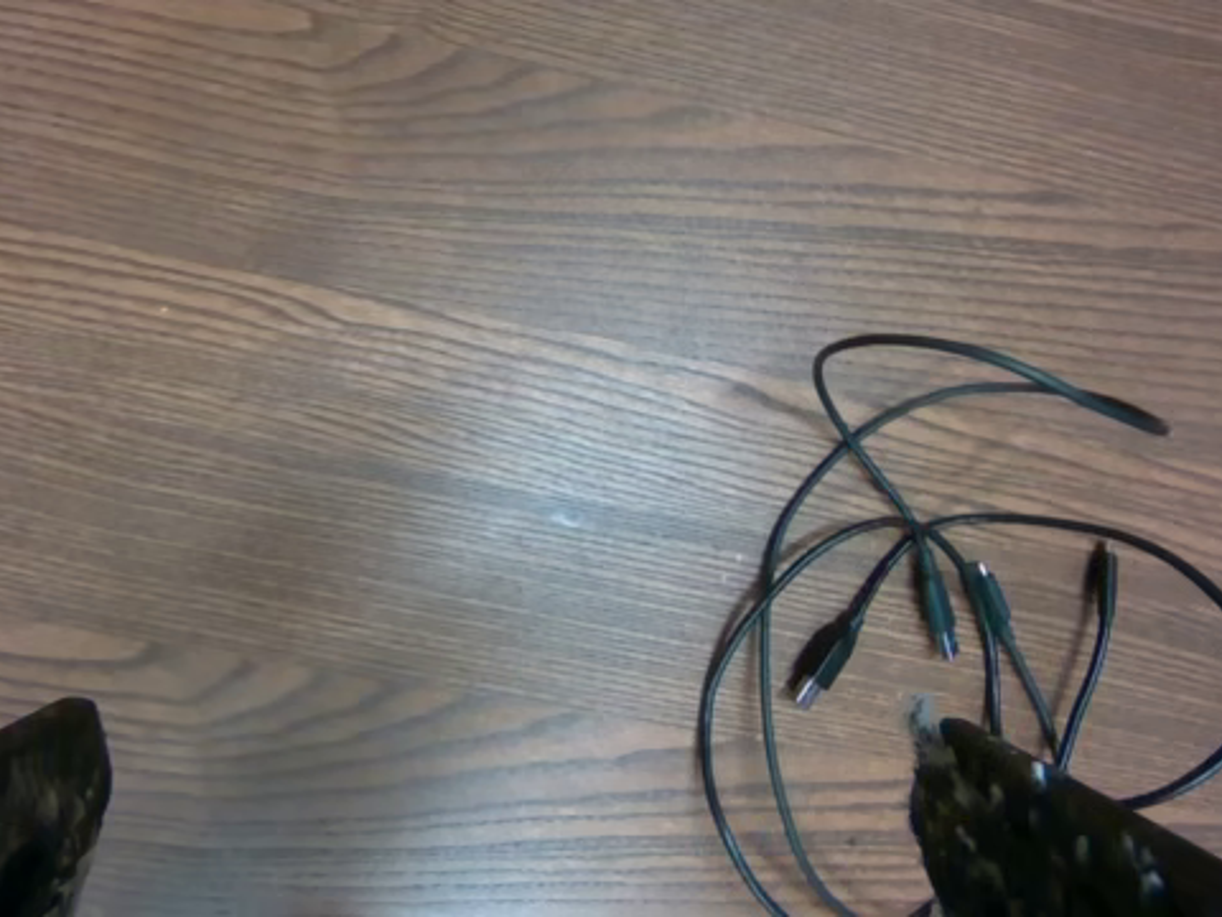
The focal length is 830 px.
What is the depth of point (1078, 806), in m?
0.072
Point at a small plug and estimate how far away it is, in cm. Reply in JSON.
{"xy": [831, 648], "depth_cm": 36.7}
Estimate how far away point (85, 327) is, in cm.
34.8
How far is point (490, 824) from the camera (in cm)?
35.3
